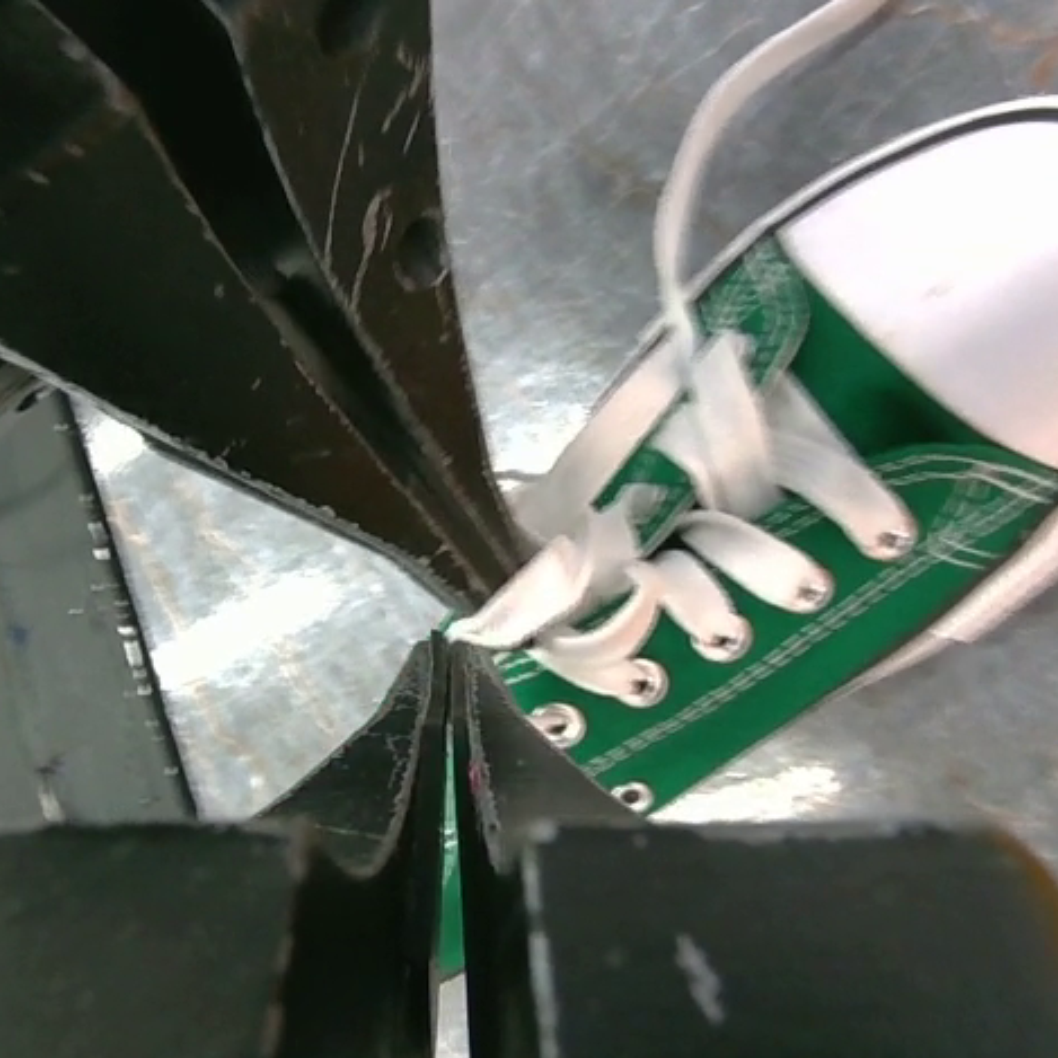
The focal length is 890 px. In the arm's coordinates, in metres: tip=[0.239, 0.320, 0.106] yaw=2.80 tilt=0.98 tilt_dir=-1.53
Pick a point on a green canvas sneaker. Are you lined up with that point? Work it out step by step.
Green canvas sneaker: pixel (876, 427)
Going straight down, the gripper lands at: (629, 627)
Offset right in the picture ≈ 0.063 m
Offset up in the picture ≈ 0.041 m
Picture right, in the arm's axes = (cos(yaw), sin(yaw)) = (cos(2.80), sin(2.80)) = (-0.942, 0.335)
Picture up, in the arm's axes = (-sin(yaw), cos(yaw)) = (-0.335, -0.942)
Move = offset right · picture right + offset up · picture up = 0.063 · (-0.942, 0.335) + 0.041 · (-0.335, -0.942) = (-0.073, -0.018) m
Target = tip + move = (0.239, 0.320) + (-0.073, -0.018) = (0.166, 0.302) m
Length of the move = √((-0.073)² + (-0.018)²) = 0.075 m
Lined up (within 0.02 m)? 0.075 ≥ 0.02, so no
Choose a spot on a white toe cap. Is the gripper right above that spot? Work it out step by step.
White toe cap: pixel (1004, 260)
Going straight down, the gripper lands at: (629, 627)
Offset right in the picture ≈ 0.083 m
Offset up in the picture ≈ 0.070 m
Picture right, in the arm's axes = (cos(yaw), sin(yaw)) = (cos(2.80), sin(2.80)) = (-0.942, 0.335)
Picture up, in the arm's axes = (-sin(yaw), cos(yaw)) = (-0.335, -0.942)
Move = offset right · picture right + offset up · picture up = 0.083 · (-0.942, 0.335) + 0.070 · (-0.335, -0.942) = (-0.102, -0.038) m
Target = tip + move = (0.239, 0.320) + (-0.102, -0.038) = (0.137, 0.282) m
Length of the move = √((-0.102)² + (-0.038)²) = 0.109 m
Lined up (within 0.02 m)? 0.109 ≥ 0.02, so no
